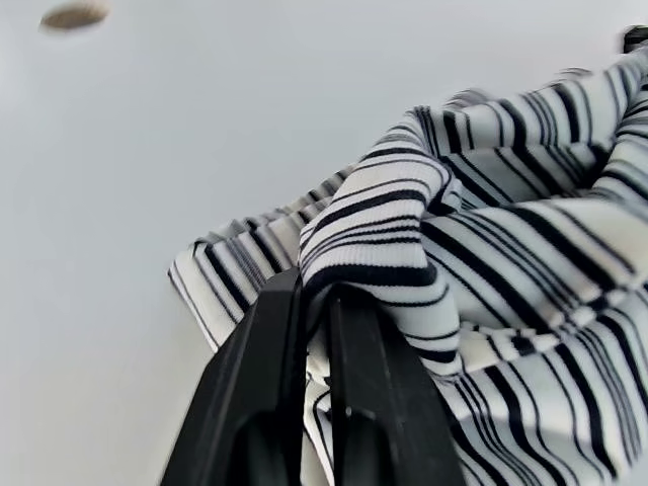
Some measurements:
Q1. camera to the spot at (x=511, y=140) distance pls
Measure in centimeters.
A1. The spot at (x=511, y=140) sits about 12.3 centimetres away.

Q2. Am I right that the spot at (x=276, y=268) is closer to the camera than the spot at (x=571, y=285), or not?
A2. No.

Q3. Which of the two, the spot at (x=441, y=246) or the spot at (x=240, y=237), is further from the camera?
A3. Farther: the spot at (x=240, y=237)

